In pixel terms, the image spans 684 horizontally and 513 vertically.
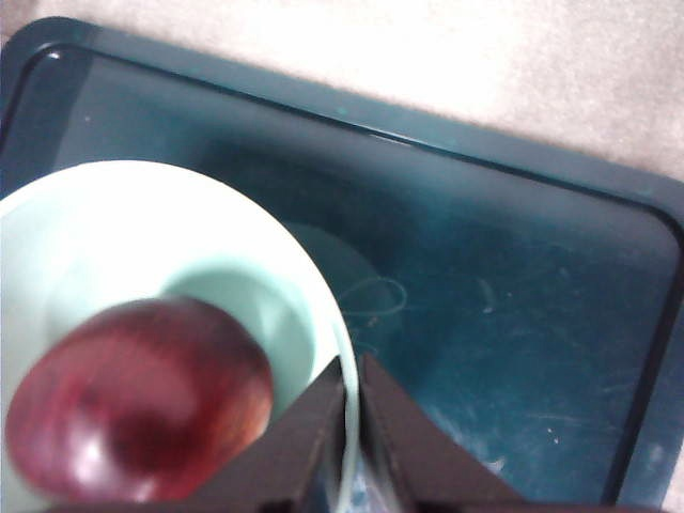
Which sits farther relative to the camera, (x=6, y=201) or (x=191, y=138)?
(x=191, y=138)

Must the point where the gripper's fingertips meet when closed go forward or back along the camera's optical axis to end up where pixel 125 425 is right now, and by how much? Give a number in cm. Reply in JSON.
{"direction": "back", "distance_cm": 2.0}

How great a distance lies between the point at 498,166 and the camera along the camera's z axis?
155mm

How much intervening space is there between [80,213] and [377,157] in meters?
0.090

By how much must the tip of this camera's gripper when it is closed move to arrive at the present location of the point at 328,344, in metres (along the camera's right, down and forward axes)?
(-0.007, -0.005, 0.012)

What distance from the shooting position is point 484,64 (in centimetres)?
16.2

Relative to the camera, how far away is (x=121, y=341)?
111mm

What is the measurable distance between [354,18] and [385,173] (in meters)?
0.058

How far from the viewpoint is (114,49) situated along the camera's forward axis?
0.180 m

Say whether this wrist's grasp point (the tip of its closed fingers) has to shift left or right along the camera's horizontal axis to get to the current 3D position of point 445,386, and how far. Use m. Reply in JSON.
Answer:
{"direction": "right", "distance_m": 0.029}

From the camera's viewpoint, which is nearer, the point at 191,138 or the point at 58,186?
the point at 58,186

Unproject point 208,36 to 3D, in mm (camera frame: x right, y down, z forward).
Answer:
(-53, -81, 180)

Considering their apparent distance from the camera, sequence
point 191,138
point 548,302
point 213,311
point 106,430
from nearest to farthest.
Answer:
point 106,430, point 213,311, point 548,302, point 191,138

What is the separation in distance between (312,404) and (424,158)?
3.75 inches

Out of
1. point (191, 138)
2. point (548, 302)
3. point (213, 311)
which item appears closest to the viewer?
point (213, 311)

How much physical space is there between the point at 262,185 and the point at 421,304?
0.226 ft

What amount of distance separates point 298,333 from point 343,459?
0.050 m

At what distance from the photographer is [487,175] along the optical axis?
15.6 centimetres

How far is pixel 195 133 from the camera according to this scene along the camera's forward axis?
0.574 feet

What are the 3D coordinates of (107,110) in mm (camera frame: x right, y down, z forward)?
(-91, -54, 182)

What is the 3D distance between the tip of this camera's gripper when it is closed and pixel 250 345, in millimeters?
30

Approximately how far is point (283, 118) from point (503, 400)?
119mm

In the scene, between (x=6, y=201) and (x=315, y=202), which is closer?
(x=6, y=201)

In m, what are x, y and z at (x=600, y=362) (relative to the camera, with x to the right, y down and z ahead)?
(0.075, 0.032, 0.146)

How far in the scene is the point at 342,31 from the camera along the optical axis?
17.1 centimetres

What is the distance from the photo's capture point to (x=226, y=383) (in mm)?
118

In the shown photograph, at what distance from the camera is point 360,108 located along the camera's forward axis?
0.532ft
